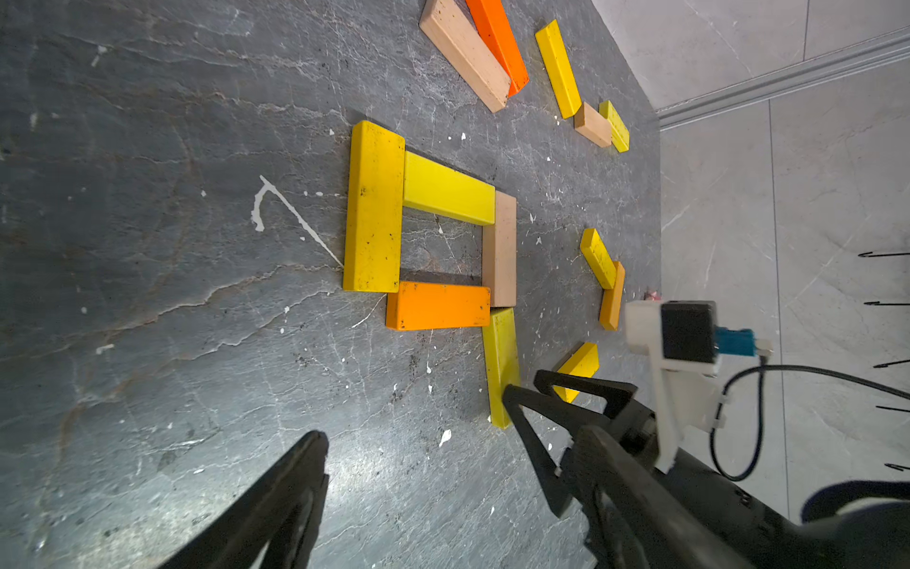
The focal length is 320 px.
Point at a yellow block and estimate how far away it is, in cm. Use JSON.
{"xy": [443, 192], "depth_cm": 21.7}
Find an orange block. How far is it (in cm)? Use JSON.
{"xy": [424, 305], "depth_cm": 20.3}
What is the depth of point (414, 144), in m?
0.219
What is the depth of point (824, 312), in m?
0.558
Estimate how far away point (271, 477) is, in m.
0.074
